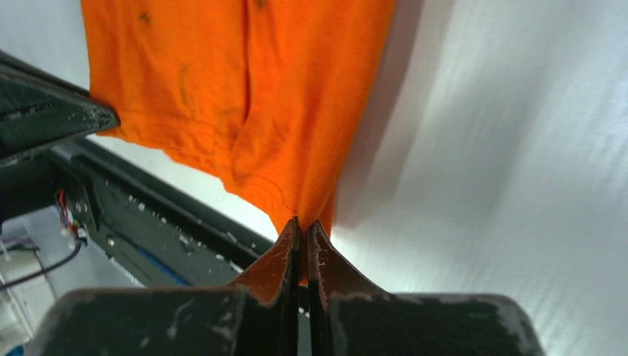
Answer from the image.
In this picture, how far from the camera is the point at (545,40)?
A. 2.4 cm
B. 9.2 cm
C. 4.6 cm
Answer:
B.
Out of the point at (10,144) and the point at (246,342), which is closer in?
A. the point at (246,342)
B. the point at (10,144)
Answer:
A.
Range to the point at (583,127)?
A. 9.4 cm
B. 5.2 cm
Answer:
A.
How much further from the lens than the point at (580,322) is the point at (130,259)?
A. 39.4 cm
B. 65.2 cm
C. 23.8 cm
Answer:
C.
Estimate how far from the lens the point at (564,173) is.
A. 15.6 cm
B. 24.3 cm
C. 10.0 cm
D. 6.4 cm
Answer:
C.
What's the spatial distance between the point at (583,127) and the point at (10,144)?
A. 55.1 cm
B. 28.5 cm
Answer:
B.
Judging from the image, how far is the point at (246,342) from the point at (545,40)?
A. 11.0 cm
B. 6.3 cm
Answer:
A.
